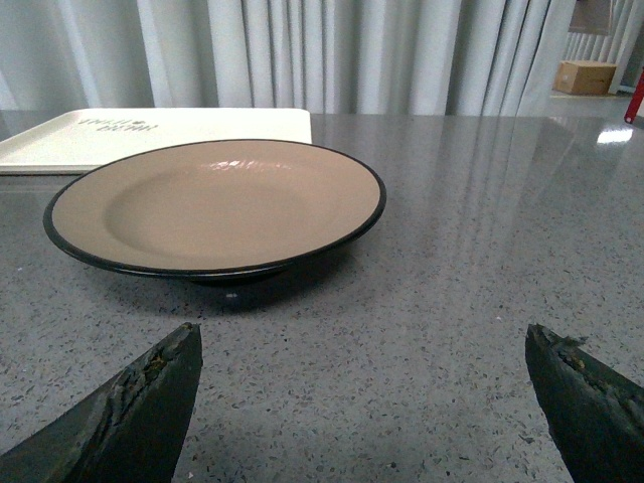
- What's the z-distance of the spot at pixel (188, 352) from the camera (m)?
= 0.093
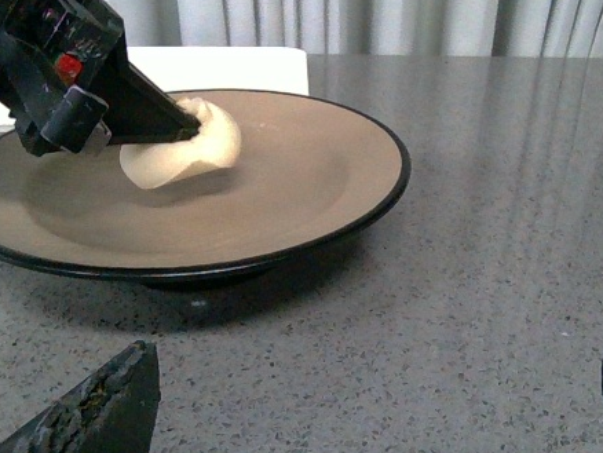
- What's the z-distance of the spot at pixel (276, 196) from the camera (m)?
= 0.307
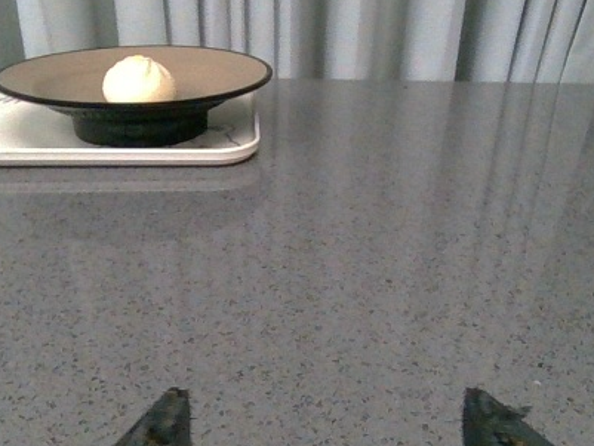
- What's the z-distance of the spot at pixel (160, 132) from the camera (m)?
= 0.466
